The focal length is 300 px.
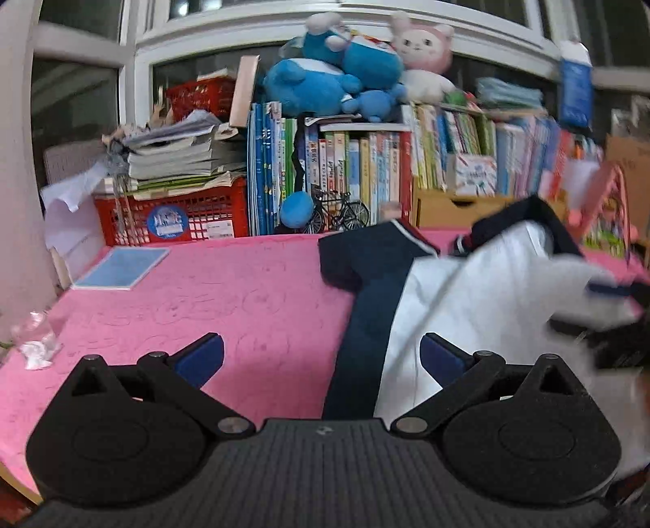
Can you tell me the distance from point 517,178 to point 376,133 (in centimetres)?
38.4

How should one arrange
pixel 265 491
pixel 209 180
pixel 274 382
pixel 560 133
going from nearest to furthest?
1. pixel 265 491
2. pixel 274 382
3. pixel 209 180
4. pixel 560 133

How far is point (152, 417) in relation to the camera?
53mm

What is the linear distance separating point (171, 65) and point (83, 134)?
32.9 centimetres

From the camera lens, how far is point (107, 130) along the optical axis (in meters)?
0.59

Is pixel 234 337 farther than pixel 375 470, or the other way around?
pixel 234 337

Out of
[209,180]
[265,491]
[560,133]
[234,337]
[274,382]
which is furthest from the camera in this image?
[560,133]

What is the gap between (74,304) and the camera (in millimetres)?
380

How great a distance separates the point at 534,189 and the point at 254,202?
71.9cm

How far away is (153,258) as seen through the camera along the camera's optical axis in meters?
0.53

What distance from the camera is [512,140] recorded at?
1.963 feet

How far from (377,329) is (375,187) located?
44.1 centimetres

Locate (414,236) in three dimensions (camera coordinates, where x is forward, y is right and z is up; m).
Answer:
(0.527, 0.162, 0.048)

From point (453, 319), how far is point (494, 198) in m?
0.49

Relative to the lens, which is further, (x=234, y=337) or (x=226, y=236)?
(x=226, y=236)

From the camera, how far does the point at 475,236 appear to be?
0.48 metres

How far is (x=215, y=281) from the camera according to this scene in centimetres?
45.2

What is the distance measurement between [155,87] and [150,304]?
0.67 metres

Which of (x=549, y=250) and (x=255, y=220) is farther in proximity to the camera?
(x=255, y=220)

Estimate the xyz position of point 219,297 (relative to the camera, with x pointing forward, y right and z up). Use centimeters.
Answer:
(40.9, -14.7, -4.8)

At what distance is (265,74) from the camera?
1.801 feet

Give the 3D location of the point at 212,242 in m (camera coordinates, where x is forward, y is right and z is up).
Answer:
(0.593, -0.228, 0.042)

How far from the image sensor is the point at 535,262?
32.0cm
